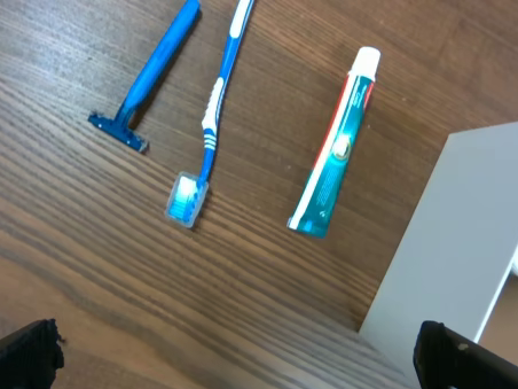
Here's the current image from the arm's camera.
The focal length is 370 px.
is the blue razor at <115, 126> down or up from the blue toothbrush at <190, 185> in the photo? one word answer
Up

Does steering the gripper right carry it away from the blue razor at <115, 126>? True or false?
True

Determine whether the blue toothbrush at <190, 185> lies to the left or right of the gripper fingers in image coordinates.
Left

